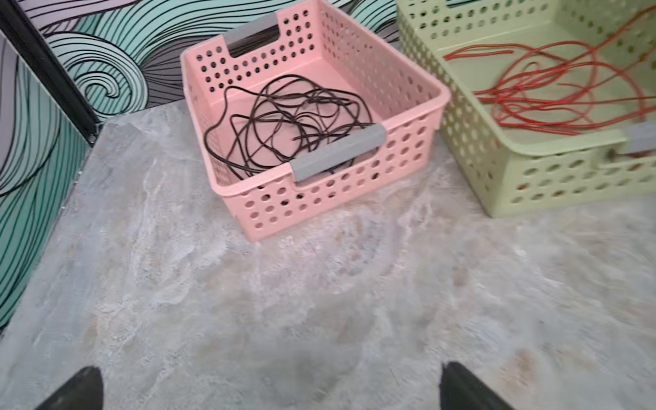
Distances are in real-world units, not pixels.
distance point [293, 367] and point [29, 237]
Round it. 41 cm
Checking: how far is point [91, 333] from my camera right now? Round it. 28 cm
Which has the lower depth value, point [158, 245] or point [293, 367]? point [293, 367]
ok so point [278, 315] and point [639, 61], which one is further away from the camera in this shot point [639, 61]
Point [52, 235] is how far from the camera? Round it. 36 cm
In this picture, how far from the camera is point [29, 237]? Round it. 40 cm
